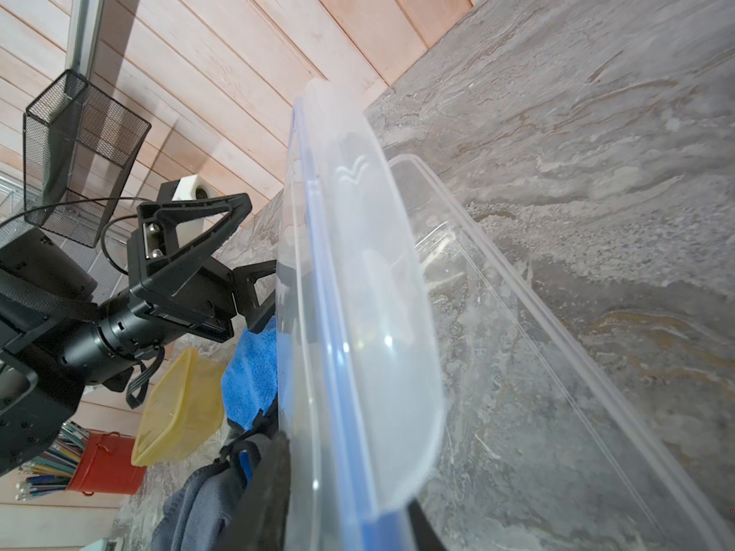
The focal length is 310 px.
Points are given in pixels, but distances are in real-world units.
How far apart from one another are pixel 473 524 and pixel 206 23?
0.631m

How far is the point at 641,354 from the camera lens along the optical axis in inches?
6.66

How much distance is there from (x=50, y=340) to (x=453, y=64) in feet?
1.570

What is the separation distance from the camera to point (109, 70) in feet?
1.601

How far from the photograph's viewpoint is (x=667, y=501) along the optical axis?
0.480 feet

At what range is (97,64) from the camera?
1.577 ft

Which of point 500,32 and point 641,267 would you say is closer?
point 641,267

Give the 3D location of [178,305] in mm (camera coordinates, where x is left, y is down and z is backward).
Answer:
(137, 20, -208)

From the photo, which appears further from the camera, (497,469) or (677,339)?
(497,469)

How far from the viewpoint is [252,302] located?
292mm

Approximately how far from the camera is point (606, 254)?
0.643 feet

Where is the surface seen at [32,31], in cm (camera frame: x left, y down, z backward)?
(55.1, -37.5, -43.5)

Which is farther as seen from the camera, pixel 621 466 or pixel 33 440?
pixel 33 440

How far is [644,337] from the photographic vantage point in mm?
171

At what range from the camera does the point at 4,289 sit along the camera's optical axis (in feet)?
0.597

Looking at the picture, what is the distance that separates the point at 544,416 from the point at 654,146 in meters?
0.159

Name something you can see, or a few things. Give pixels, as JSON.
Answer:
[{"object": "clear lid", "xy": [332, 333]}]

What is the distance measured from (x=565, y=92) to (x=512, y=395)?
21.6 cm
